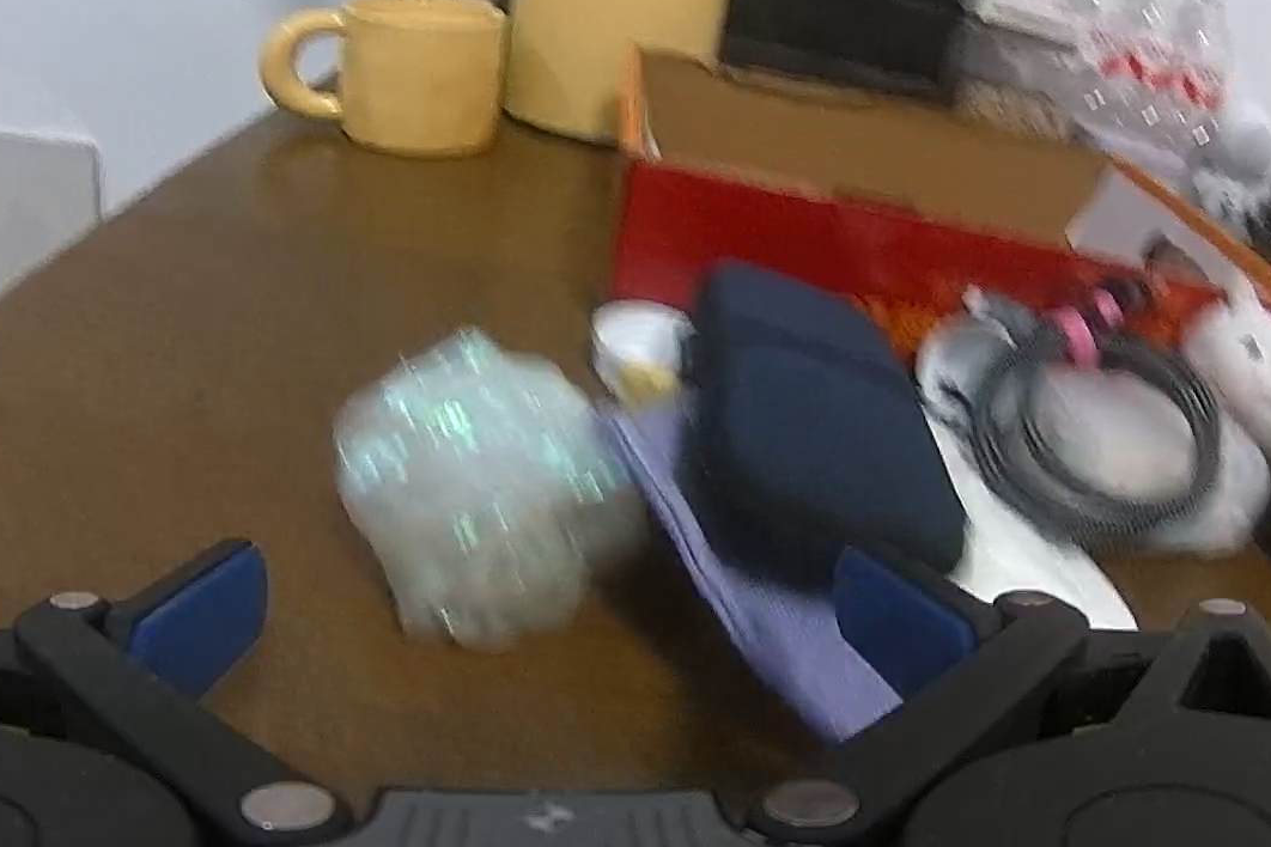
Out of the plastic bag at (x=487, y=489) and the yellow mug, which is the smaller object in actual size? The plastic bag.
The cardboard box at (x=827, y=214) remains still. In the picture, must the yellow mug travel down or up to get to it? Down.
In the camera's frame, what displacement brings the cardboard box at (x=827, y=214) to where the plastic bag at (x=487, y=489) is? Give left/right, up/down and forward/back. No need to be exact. Left: 11 cm / down: 7 cm / back: 12 cm.
